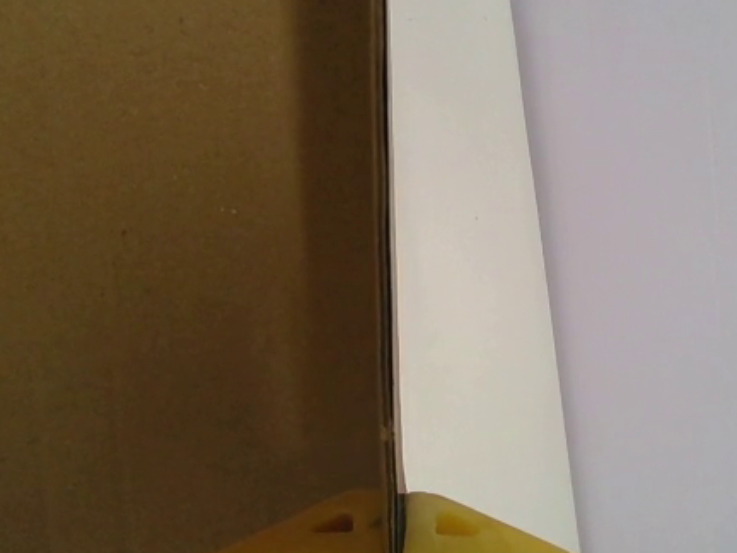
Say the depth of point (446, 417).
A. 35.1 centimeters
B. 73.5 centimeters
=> A
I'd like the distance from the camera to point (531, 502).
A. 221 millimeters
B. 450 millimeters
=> B
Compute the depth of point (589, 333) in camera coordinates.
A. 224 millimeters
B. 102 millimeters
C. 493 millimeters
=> C
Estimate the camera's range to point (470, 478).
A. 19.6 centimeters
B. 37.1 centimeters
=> B
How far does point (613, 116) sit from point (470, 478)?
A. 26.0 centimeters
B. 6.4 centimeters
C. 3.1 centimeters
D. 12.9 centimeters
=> A
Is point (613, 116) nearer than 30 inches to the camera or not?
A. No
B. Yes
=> B
